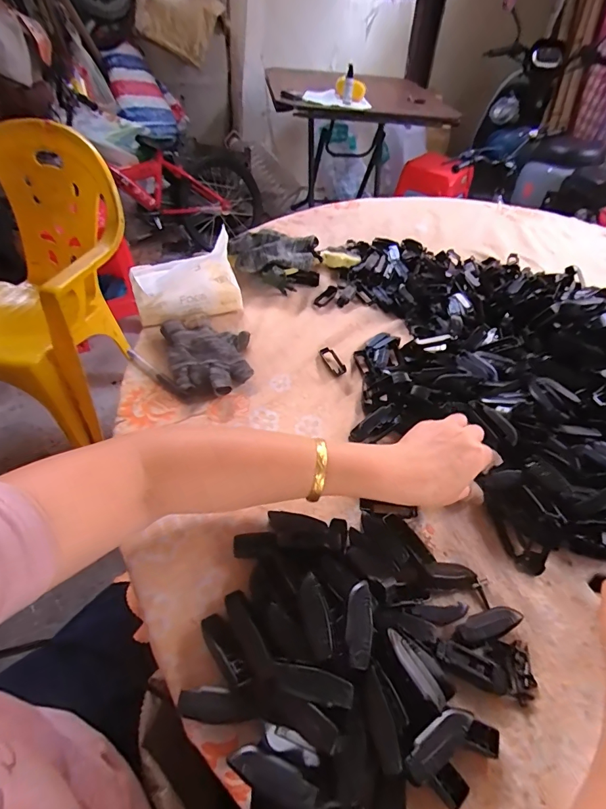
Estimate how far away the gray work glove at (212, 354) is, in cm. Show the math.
Endpoints: (168, 369), (252, 369)
True span ≈ 10.4 cm
Span in the image = 252 − 168 = 84 px
Focal length ≈ 400 px
Distance from the camera = focal length × true span / span in the image = 400 × 10.4 / 84 = 49.5 cm
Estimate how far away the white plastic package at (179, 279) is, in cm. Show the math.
Endpoints: (133, 293), (232, 269)
True span ≈ 13.8 cm
Span in the image = √((232 − 133)² + (293 − 269)²) = 102 px
Distance from the camera = focal length × true span / span in the image = 400 × 13.8 / 102 = 54.1 cm
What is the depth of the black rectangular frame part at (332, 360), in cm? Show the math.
Endpoints: (321, 348), (342, 375)
True span ≈ 4.4 cm
Span in the image = √((342 − 321)² + (375 − 348)²) = 34 px
Distance from the camera = focal length × true span / span in the image = 400 × 4.4 / 34 = 51.8 cm
